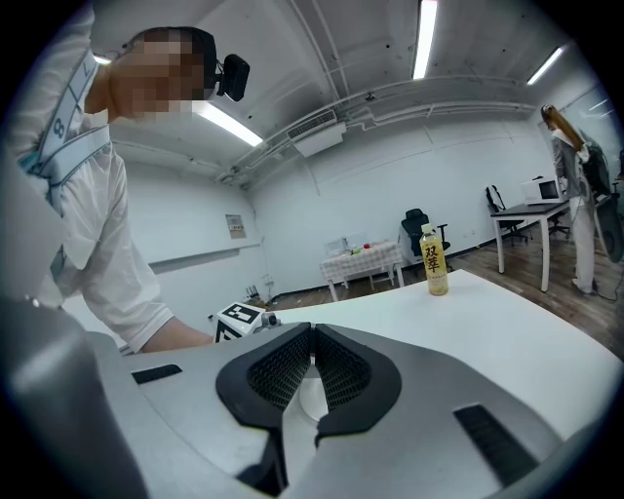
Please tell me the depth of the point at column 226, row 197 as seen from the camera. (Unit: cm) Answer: I'd say 282.0 cm.
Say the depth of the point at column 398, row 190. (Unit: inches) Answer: Depth: 95.1 in.
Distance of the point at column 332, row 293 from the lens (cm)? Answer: It's roughly 196.5 cm from the lens.
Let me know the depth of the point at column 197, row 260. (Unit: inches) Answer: That's 81.9 in.
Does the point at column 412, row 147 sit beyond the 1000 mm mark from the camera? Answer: yes
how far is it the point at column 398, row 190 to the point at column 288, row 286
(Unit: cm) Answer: Close to 314.8 cm.
